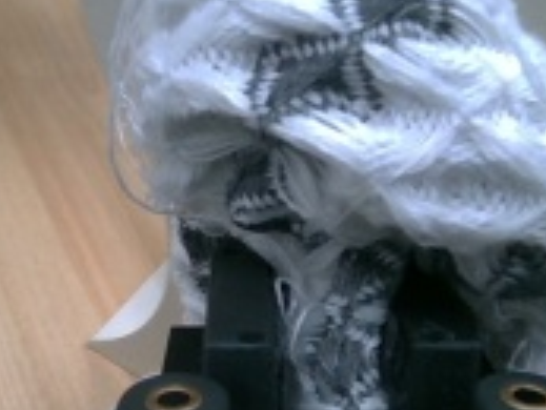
Looking at this photo, what's the depth of the cloth at column 373, row 99 in cm? Format: JSON Answer: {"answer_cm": 7.9}
What is the distance between the camera and the spot at pixel column 39, row 231 in cm? Format: JSON Answer: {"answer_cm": 25.1}
Checking: how far is the spot at pixel column 516, row 301 from my camera right now in cm? Format: JSON Answer: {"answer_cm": 8.5}
Who's closer to the camera, the spot at pixel column 29, row 354 or the spot at pixel column 162, row 14? Format: JSON Answer: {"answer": "spot at pixel column 162, row 14"}
